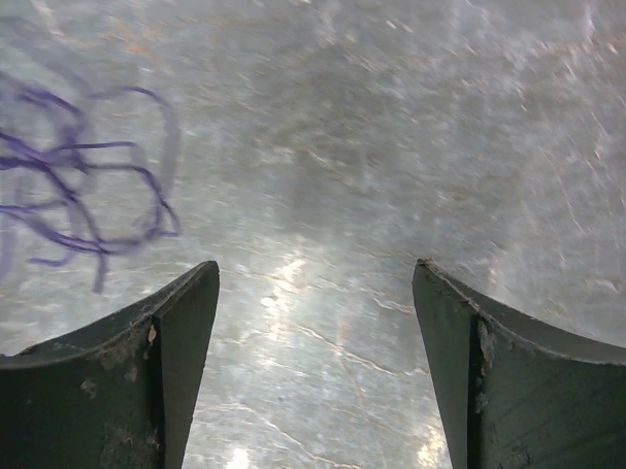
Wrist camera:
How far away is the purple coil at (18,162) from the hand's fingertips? 32.7 centimetres
